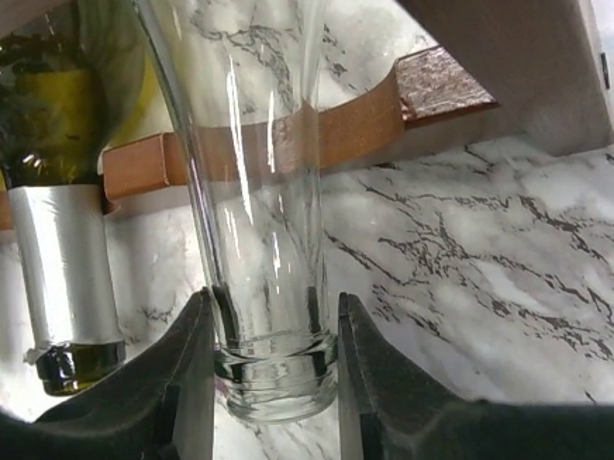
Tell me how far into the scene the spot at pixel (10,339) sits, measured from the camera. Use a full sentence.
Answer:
The spot at pixel (10,339) is at a depth of 262 millimeters.
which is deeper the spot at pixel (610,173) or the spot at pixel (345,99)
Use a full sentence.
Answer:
Of the spot at pixel (610,173) and the spot at pixel (345,99), the camera is farther from the spot at pixel (345,99).
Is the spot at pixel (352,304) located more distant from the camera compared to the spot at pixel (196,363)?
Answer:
yes
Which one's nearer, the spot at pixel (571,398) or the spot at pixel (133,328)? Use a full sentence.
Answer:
Of the spot at pixel (571,398) and the spot at pixel (133,328), the lower depth value goes to the spot at pixel (571,398).
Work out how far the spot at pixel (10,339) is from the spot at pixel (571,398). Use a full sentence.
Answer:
The distance from the spot at pixel (10,339) to the spot at pixel (571,398) is 243 millimeters.
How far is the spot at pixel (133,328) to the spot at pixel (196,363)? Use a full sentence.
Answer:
The Euclidean distance from the spot at pixel (133,328) to the spot at pixel (196,363) measures 123 millimeters.
